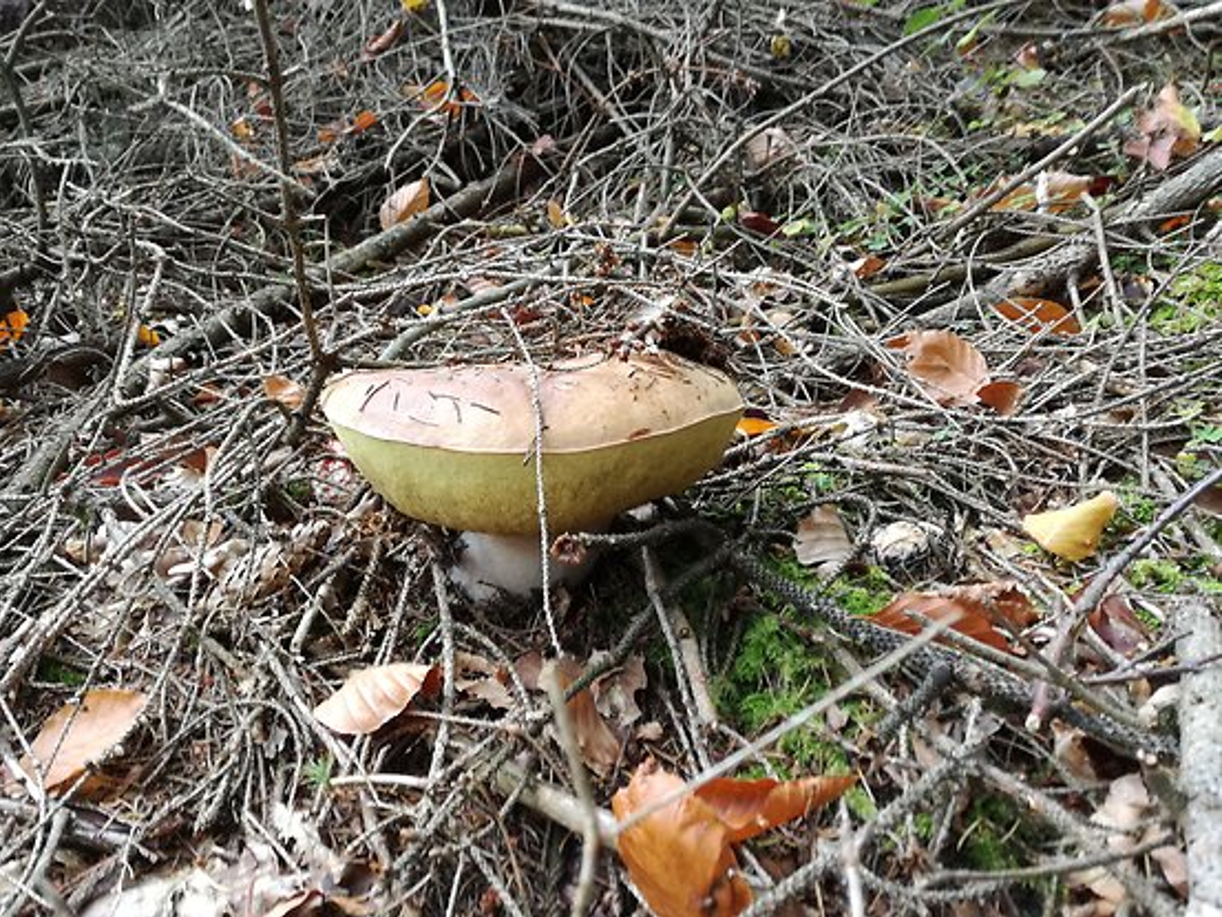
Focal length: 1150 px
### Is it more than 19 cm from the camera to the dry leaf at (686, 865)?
yes

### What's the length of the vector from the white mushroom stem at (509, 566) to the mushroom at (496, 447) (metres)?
0.106 m

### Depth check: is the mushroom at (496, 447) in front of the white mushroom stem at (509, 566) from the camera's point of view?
yes

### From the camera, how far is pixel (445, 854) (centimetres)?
40.2 cm

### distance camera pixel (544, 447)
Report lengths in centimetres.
39.5 cm

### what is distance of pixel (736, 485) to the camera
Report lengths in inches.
21.4 in

